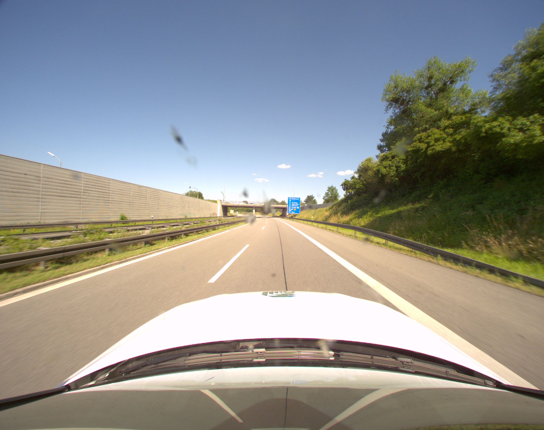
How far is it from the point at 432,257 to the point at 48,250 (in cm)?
1112

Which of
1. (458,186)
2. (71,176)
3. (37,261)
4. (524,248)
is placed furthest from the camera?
(71,176)

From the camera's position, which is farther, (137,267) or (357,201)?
(357,201)

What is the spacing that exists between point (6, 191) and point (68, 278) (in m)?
20.8

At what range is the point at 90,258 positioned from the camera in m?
6.68

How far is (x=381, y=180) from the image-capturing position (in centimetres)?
2351

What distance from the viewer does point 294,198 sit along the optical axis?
75.8 m

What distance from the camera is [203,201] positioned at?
66.0m

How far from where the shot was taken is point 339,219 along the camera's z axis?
2833cm

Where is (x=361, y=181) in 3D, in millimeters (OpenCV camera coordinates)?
(14112, -5154, 33318)

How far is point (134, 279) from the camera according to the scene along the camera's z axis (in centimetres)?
518

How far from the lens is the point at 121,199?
96.5 feet

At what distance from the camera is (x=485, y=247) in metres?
8.30

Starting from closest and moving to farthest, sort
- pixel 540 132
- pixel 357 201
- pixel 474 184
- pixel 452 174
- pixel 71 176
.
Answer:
1. pixel 540 132
2. pixel 474 184
3. pixel 452 174
4. pixel 71 176
5. pixel 357 201

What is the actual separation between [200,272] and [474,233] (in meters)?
11.4

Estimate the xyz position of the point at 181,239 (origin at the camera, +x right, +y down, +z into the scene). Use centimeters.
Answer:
(-567, 153, 1220)

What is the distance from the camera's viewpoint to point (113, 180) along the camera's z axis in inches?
1100

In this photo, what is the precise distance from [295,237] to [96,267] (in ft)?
33.1

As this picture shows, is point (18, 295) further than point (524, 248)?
No

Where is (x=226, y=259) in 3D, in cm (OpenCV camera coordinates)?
(-173, 160, 719)

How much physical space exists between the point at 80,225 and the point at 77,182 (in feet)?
21.9

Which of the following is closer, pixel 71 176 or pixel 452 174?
pixel 452 174

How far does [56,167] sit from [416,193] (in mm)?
35046
